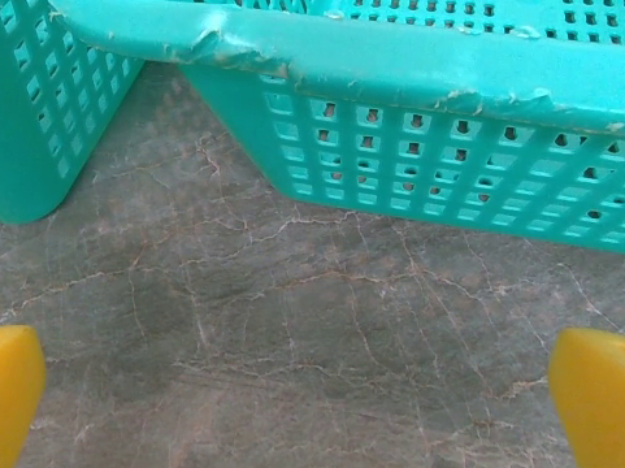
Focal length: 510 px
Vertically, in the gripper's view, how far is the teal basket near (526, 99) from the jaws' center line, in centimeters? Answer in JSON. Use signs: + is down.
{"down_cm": -5}

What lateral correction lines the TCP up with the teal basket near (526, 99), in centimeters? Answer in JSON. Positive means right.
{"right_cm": 3}

